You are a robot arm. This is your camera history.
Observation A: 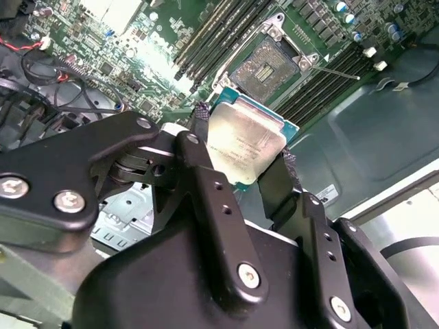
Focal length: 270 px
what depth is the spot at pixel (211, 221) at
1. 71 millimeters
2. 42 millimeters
1

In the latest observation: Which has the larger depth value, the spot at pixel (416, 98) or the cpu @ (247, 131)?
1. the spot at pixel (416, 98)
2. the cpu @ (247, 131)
1

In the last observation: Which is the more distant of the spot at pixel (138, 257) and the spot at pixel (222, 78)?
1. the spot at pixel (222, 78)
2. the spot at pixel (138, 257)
1

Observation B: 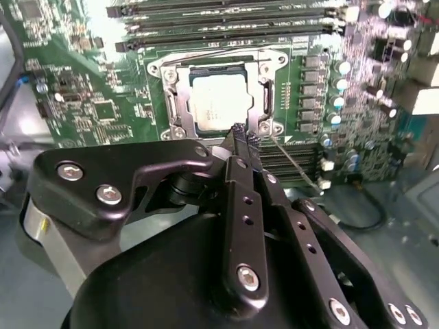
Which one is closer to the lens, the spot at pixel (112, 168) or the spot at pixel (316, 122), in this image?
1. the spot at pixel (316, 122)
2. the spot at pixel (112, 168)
2

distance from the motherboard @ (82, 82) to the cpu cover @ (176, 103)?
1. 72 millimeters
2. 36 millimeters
1

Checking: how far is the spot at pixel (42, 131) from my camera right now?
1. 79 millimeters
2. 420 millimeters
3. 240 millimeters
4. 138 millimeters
3

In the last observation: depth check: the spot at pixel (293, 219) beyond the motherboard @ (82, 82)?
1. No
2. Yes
1

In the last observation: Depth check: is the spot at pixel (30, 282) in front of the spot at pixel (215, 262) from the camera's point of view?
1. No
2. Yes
1

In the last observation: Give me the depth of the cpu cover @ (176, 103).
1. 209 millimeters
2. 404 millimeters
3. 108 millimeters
1

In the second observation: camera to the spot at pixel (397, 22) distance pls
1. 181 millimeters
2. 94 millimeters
1

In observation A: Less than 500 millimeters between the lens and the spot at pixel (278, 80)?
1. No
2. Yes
2

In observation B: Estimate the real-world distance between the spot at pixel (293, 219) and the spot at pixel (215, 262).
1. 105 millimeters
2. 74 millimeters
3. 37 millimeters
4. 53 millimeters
3

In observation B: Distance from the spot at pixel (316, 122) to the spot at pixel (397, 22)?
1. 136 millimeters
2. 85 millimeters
2

